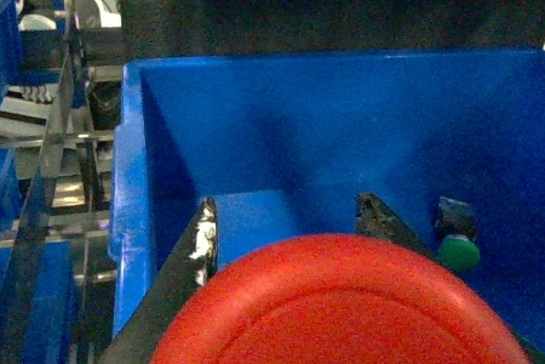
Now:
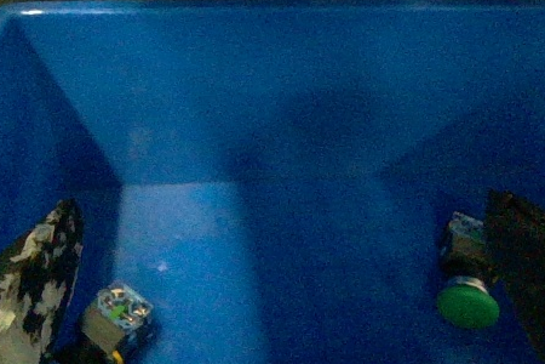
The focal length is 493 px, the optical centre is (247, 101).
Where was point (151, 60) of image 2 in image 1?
[230, 94]
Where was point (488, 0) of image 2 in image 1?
[450, 48]
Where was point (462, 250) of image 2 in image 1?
[450, 219]
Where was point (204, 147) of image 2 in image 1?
[259, 159]
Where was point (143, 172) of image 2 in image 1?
[217, 185]
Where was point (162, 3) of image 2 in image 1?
[239, 55]
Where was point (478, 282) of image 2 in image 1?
[465, 237]
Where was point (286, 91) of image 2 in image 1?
[319, 115]
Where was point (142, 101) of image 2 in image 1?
[220, 125]
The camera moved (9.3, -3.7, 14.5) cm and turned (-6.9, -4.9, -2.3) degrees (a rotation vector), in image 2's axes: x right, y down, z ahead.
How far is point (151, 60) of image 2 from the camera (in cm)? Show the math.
Match in image 1: (230, 94)
Lens distortion: small
Corrected for the turn = (230, 94) rotated by (6.9, 4.9, 2.3) degrees = (274, 34)
Parallax in x = 274 - 151 = 123 px
Pixels from centre = 274 - 247 = 27 px
Depth = (focal length × move right - pixels from centre × move ahead) / parallax = (493 × 9.3 - 27 × 14.5) / 123 = (4584.9 - 391.5) / 123 = 4193.4 / 123 = 34.1 cm
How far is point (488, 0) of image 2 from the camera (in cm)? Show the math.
Match in image 1: (450, 48)
Lens distortion: small
Corrected for the turn = (450, 48) rotated by (6.9, 4.9, 2.3) degrees = (509, -7)
Parallax in x = 509 - 488 = 21 px
Pixels from centre = 509 - 247 = 262 px
Depth = (focal length × move right - pixels from centre × move ahead) / parallax = (493 × 9.3 - 262 × 14.5) / 21 = (4584.9 - 3799) / 21 = 785.9 / 21 = 37.4 cm
